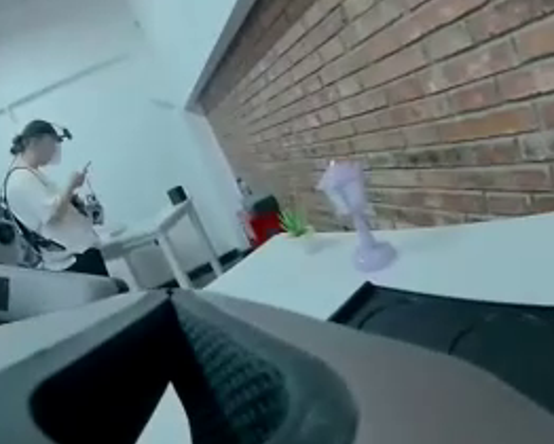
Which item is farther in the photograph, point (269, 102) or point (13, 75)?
point (13, 75)

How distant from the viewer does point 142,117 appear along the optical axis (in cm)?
232.4

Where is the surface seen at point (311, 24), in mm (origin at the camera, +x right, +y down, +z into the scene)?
(131, -560, 833)

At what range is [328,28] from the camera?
0.795 metres

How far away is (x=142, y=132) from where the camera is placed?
7.699ft

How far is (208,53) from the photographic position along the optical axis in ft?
4.137

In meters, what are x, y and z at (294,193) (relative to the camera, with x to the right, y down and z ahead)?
(0.092, -0.141, 1.660)

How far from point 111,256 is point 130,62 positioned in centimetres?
160.3

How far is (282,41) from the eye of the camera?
1.000m

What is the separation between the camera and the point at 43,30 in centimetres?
185.0

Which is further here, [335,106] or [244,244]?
[244,244]

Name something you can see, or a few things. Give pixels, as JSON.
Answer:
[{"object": "box", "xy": [481, 330]}]

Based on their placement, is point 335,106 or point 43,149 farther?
point 43,149

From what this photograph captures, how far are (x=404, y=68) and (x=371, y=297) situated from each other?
547 millimetres

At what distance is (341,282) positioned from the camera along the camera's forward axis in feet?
1.873

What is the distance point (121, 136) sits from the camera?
229.3 cm

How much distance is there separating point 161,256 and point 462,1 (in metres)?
2.604

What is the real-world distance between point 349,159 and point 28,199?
1.369 m
